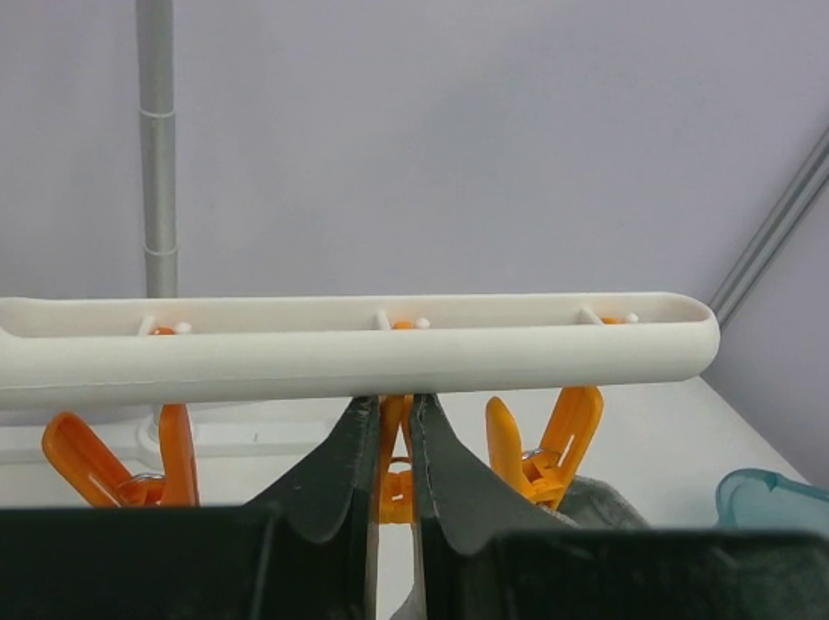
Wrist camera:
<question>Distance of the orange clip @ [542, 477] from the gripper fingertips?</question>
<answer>It measures 5.1 centimetres.</answer>
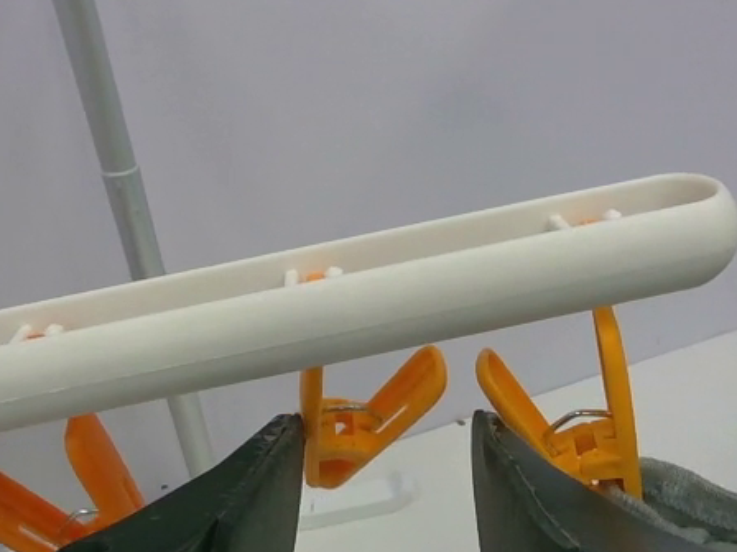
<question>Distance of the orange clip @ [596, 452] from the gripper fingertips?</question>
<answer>It measures 4.7 centimetres.</answer>
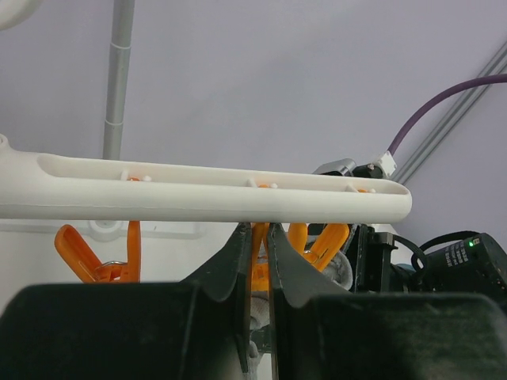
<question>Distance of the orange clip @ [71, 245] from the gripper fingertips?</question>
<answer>It measures 8.2 centimetres.</answer>
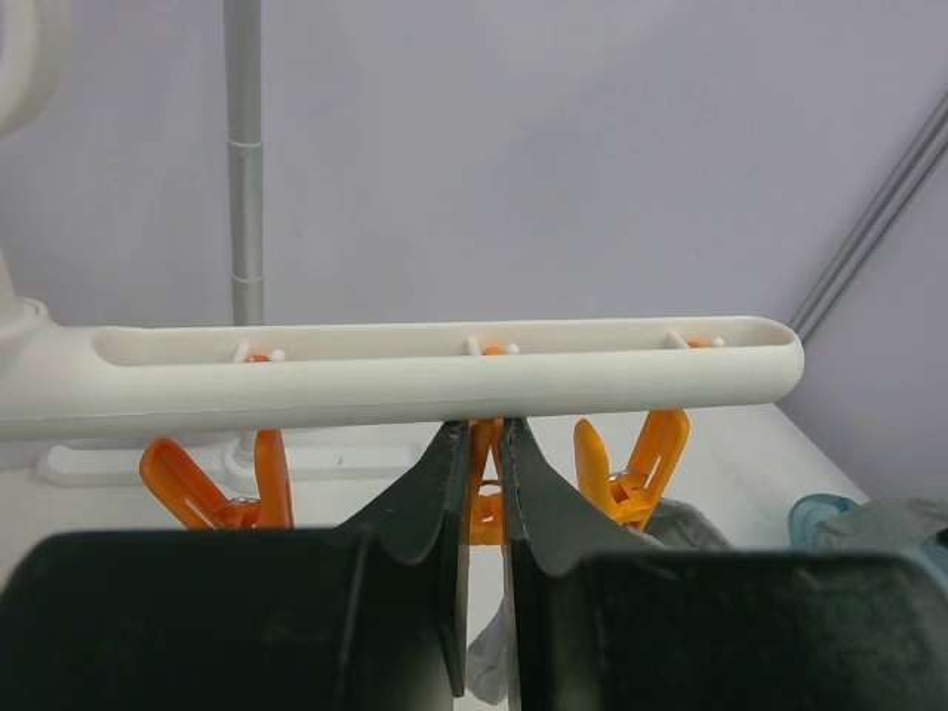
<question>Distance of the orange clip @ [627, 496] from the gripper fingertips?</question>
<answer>It measures 5.0 centimetres.</answer>
